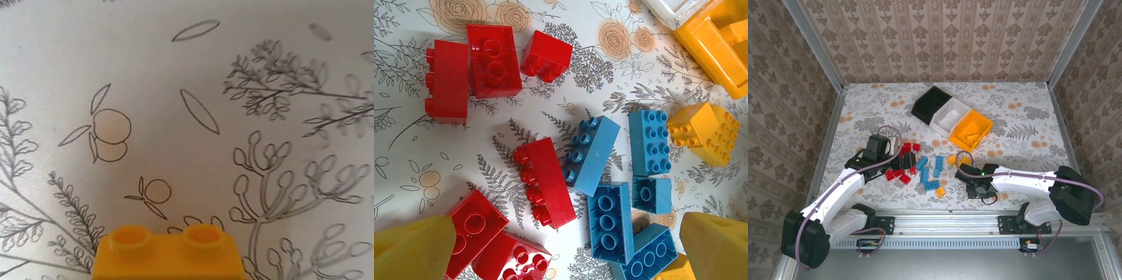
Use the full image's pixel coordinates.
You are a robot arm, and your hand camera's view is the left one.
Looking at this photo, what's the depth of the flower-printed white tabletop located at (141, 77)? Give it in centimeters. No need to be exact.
9 cm
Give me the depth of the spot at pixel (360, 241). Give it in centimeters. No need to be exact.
10 cm
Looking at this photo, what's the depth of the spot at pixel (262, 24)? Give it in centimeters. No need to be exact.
8 cm
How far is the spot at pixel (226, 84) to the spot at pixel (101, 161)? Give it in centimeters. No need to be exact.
4 cm
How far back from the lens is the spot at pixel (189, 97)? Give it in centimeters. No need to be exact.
9 cm
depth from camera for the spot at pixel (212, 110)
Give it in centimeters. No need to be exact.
9 cm
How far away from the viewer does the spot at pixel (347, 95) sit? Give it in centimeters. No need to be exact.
9 cm
